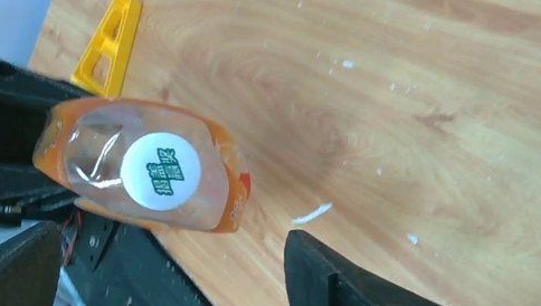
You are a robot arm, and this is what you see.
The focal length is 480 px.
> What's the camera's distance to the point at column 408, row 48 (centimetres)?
Approximately 32.0 cm.
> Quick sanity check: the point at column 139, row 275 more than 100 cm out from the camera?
no
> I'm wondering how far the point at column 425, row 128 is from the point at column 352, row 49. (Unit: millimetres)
That's roughly 78 mm.
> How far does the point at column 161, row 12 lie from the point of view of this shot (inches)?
Its depth is about 19.4 in.
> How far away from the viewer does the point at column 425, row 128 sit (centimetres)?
The point at column 425, row 128 sits about 30.4 cm away.
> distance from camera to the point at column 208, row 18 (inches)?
Somewhere near 17.5 in.
